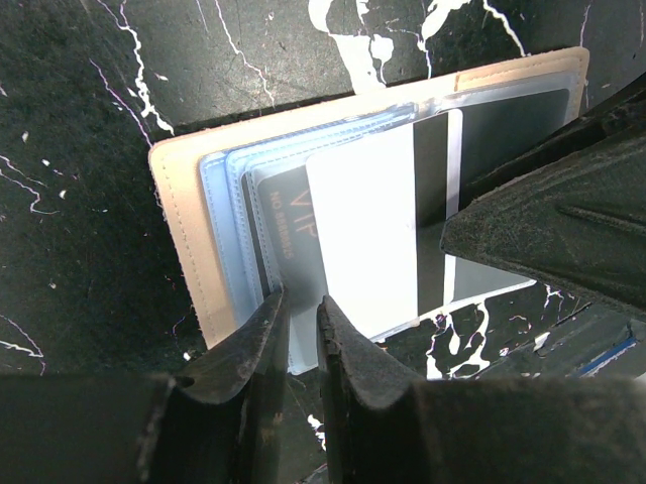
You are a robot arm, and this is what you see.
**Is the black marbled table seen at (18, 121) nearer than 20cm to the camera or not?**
yes

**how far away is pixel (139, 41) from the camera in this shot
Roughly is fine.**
From the lens, pixel (139, 41) is about 11cm away.

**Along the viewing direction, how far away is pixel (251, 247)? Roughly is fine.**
The range from the camera to pixel (251, 247) is 14cm.

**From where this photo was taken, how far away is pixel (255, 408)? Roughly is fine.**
The camera's distance to pixel (255, 408) comes out to 7cm.

